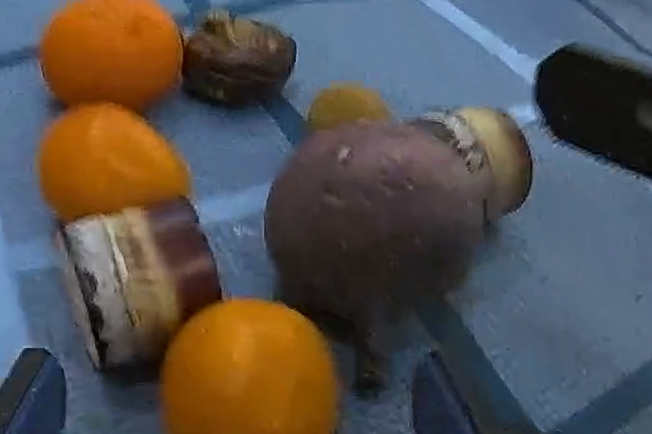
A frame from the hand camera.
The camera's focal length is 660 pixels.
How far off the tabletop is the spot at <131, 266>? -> 3.0 centimeters
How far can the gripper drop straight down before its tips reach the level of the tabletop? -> 1.8 centimeters
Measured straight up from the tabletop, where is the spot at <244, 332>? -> 3.2 centimeters
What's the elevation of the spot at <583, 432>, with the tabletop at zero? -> 0.0 centimeters
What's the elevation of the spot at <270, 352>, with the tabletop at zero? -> 3.2 centimeters
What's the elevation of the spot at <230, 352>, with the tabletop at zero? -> 3.2 centimeters
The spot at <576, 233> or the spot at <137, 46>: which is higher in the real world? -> the spot at <137, 46>
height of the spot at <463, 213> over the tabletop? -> 3.9 centimeters
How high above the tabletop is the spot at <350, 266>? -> 3.1 centimeters
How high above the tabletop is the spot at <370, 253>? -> 3.5 centimeters
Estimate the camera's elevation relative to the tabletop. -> 13.4 centimeters
